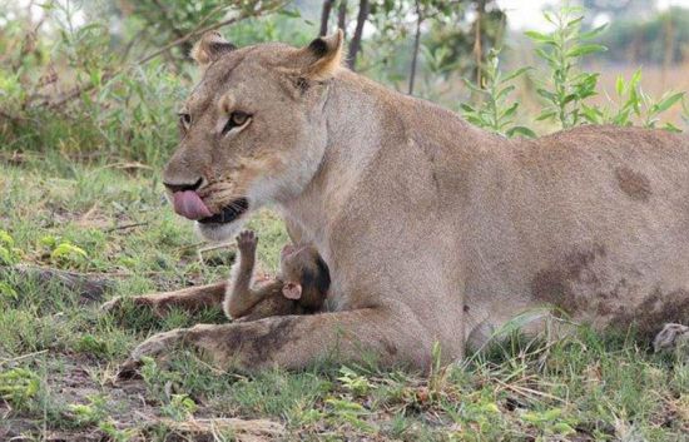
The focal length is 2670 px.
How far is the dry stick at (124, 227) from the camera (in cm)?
1260.9
